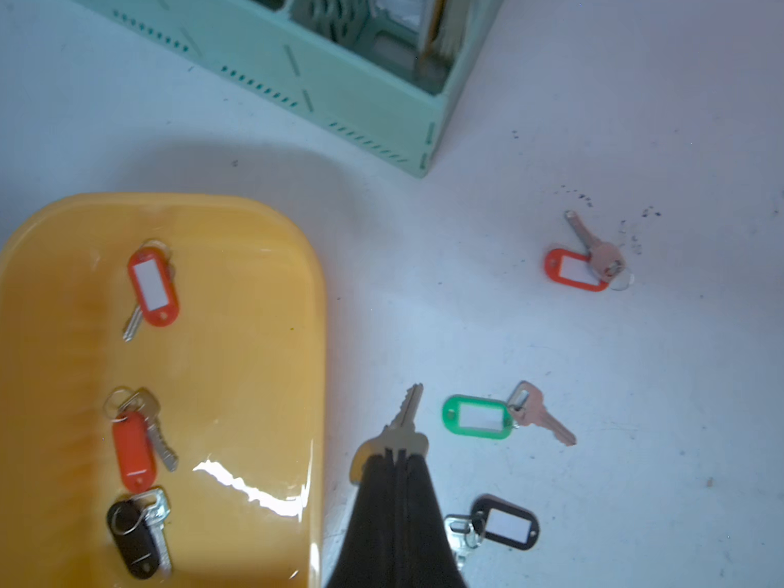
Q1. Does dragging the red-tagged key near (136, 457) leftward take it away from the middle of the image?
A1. yes

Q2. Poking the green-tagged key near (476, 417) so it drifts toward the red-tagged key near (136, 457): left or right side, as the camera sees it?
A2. right

